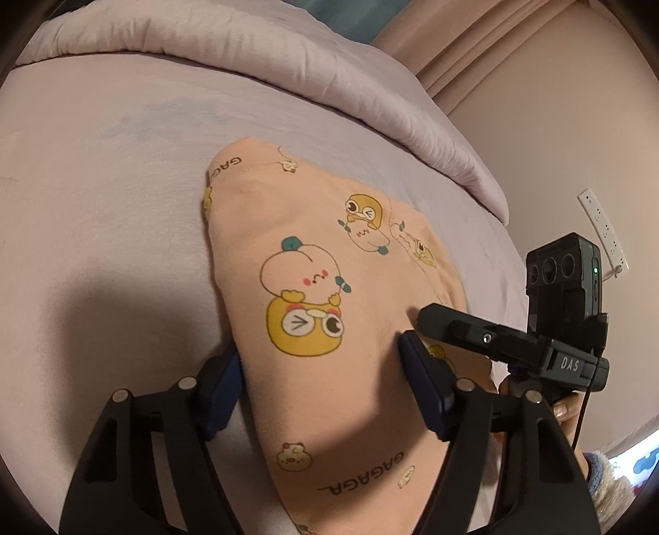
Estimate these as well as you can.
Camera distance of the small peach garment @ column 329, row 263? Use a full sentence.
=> From the viewpoint of this photo, the small peach garment @ column 329, row 263 is 0.105 meters away.
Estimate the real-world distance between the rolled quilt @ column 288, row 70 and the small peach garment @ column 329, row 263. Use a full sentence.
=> As the crow flies, the rolled quilt @ column 288, row 70 to the small peach garment @ column 329, row 263 is 0.231 meters.
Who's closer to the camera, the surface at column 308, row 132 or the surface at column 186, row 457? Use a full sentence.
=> When the surface at column 308, row 132 and the surface at column 186, row 457 are compared by distance to the camera, the closer is the surface at column 186, row 457.
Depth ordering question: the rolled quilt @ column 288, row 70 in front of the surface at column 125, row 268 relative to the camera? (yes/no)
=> No.
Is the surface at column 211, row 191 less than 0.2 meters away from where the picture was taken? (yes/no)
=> Yes.
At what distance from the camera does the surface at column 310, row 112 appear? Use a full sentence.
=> In this image, the depth of the surface at column 310, row 112 is roughly 0.233 meters.
